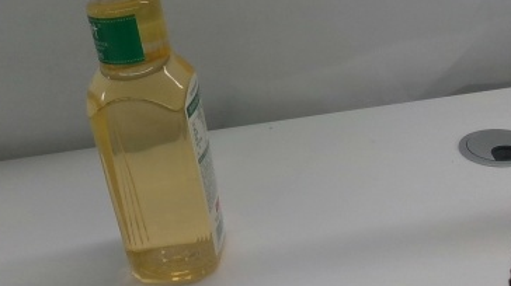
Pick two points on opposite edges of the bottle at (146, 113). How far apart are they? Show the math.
Actual span ≈ 6.1 cm
Endpoints: (91, 125), (200, 103)
Span in the image = √((200 - 91)² + (125 - 103)²) = 111 px
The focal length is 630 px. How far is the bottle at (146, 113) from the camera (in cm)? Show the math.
Depth = focal length × actual span / span in the image = 630 × 6.1 / 111 = 34.6 cm
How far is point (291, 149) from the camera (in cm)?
53.2
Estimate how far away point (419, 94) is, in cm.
61.5
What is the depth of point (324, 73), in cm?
59.5
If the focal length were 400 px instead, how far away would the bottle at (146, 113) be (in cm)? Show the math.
Depth = focal length × actual span / span in the image = 400 × 6.1 / 111 = 22.0 cm
